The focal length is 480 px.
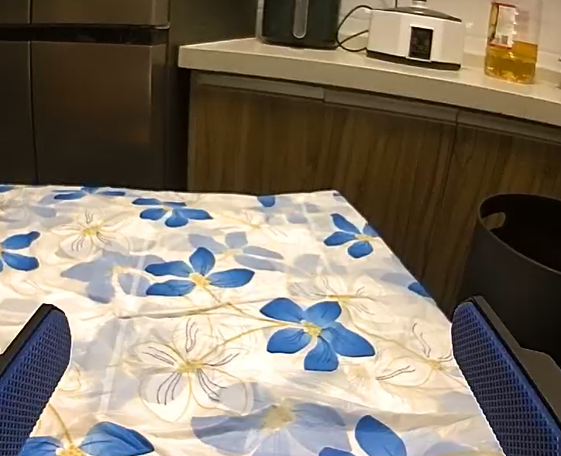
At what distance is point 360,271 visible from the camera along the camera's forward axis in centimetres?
51.0

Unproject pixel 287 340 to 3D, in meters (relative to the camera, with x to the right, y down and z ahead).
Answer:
(0.006, 0.092, 0.378)

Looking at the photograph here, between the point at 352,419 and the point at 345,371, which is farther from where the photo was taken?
the point at 345,371

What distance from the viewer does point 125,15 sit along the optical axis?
2.920 ft

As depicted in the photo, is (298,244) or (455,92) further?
(455,92)

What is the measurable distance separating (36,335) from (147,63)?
0.940m

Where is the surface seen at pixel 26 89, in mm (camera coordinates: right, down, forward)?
(-640, -336, 1030)

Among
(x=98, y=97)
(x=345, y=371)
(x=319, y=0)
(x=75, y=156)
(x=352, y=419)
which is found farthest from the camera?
(x=319, y=0)

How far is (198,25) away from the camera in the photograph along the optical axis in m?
1.082

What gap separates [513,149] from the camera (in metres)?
0.925

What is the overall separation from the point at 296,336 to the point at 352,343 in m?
0.048

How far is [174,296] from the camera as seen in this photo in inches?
16.17

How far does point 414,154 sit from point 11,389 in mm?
990

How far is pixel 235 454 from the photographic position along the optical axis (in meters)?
0.276

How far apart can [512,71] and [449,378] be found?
1.079 metres

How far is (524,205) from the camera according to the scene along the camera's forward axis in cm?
54.8

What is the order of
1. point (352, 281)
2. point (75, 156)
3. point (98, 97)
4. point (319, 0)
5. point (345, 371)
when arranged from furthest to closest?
point (319, 0) → point (75, 156) → point (98, 97) → point (352, 281) → point (345, 371)

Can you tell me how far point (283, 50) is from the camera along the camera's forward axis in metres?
1.118

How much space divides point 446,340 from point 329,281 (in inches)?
5.26

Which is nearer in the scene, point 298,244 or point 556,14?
point 298,244

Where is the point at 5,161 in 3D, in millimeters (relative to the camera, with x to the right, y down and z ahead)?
(-766, -169, 1148)

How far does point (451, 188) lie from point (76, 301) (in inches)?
33.15

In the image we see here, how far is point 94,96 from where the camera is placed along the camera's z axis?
38.91 inches
